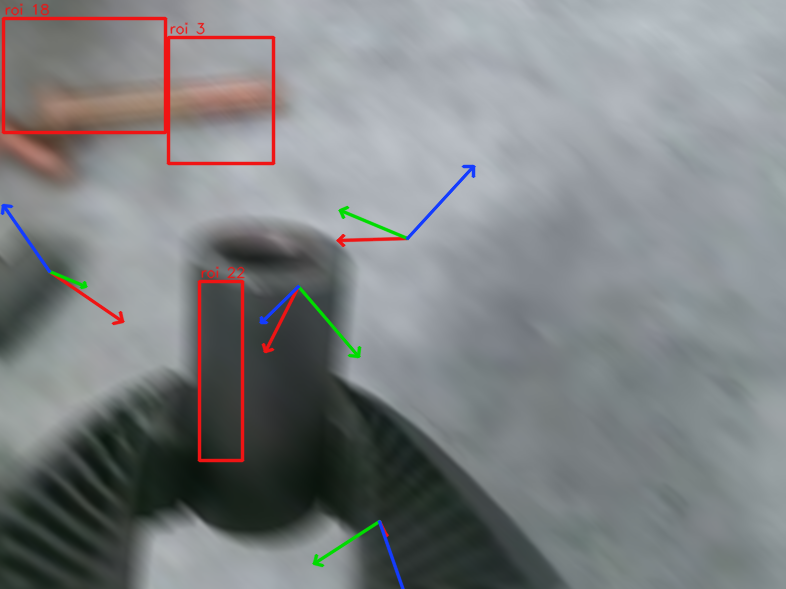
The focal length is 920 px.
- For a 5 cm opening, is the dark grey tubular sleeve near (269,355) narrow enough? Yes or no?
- Yes.
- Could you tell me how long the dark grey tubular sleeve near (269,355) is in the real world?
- The maximum extent of the dark grey tubular sleeve near (269,355) is roughly 4.3 cm.
